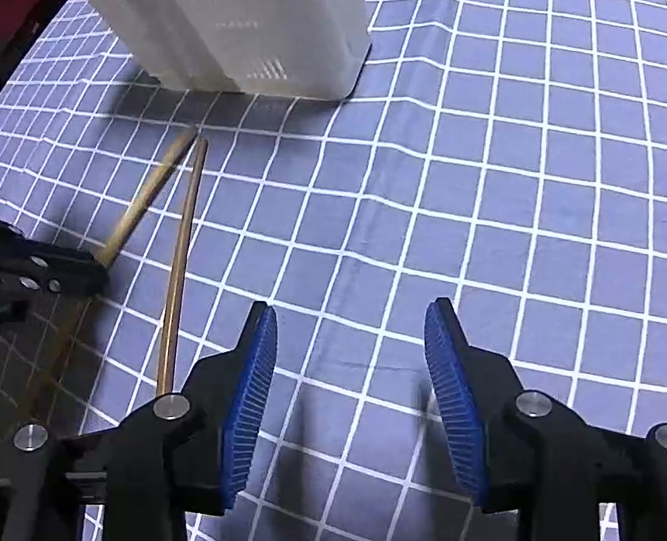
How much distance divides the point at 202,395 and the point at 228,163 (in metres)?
0.17

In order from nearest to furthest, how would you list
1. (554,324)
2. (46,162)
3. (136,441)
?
(136,441), (554,324), (46,162)

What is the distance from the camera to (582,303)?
0.17 meters

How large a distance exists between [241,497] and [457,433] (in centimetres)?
12.8

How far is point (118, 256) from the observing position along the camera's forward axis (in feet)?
0.79

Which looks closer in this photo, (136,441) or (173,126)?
(136,441)

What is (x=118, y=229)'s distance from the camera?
244mm

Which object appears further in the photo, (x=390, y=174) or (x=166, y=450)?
(x=390, y=174)

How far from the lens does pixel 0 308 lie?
0.438ft

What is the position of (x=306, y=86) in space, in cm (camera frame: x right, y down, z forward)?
(-1.4, -9.3, 22.9)

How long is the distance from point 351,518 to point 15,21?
4.997ft

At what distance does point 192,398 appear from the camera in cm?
8.6

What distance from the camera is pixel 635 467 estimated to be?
2.61 inches

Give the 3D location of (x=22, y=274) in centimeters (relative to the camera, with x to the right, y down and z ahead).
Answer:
(-12.5, 0.6, 16.3)

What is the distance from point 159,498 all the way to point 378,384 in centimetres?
12.9

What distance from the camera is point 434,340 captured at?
116 millimetres

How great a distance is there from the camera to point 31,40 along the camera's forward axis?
113.5 centimetres

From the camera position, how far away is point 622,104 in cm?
19.1

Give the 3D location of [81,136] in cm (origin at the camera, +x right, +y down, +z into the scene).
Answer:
(-17.5, -8.7, 28.8)

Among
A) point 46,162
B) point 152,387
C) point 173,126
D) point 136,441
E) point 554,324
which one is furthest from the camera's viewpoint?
point 46,162

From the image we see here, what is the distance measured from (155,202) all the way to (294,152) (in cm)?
8.3

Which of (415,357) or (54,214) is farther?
(54,214)

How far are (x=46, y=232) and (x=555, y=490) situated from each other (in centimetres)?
30.3
